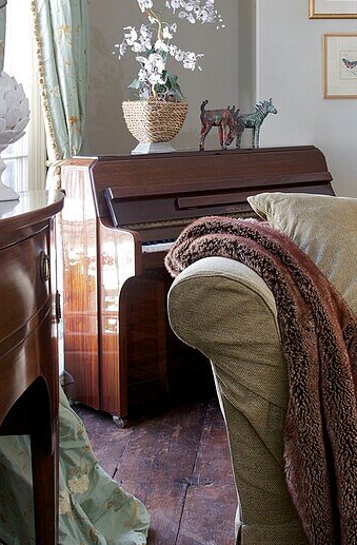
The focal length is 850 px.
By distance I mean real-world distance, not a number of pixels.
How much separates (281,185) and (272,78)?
799 mm

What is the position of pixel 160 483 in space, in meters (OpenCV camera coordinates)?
(-0.05, 0.61, 2.65)

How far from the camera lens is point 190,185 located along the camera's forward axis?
11.0 ft

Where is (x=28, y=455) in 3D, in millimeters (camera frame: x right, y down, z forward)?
(-356, 434, 2181)

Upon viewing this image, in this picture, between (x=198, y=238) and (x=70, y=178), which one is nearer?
(x=198, y=238)

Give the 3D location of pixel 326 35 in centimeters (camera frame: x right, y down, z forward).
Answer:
(74, -119, 414)

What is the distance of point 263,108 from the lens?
4007mm

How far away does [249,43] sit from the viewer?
14.9 feet

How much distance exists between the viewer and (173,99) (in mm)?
3745

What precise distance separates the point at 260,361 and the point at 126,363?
1.44m

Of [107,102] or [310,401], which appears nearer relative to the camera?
[310,401]

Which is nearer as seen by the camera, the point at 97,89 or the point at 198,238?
the point at 198,238

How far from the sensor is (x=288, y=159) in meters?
3.77

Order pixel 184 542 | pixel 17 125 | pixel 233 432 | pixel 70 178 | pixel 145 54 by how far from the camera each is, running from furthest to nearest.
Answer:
pixel 145 54, pixel 70 178, pixel 184 542, pixel 233 432, pixel 17 125

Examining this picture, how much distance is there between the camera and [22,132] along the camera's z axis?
155cm

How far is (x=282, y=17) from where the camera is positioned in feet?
13.6

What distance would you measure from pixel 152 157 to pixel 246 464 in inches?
66.0

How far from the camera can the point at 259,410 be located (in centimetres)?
184

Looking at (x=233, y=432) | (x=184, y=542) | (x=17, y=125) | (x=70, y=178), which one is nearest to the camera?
(x=17, y=125)

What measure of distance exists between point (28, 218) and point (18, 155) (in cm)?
244

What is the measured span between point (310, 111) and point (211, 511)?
7.79 ft

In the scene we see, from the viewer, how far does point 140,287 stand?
330 centimetres

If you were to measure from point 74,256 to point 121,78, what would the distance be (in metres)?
1.66
